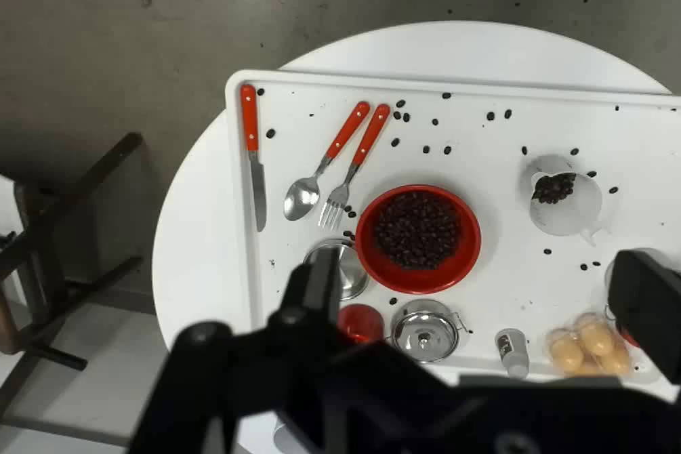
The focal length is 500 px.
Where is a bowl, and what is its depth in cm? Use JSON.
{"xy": [414, 279], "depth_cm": 69.6}
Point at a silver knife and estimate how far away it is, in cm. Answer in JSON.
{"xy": [255, 162], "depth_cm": 68.2}
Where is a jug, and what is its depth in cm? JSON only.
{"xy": [577, 213], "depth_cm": 67.4}
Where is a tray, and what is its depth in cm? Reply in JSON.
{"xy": [657, 146], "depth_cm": 63.0}
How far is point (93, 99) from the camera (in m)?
1.519
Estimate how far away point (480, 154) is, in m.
0.648
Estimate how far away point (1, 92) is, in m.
1.526
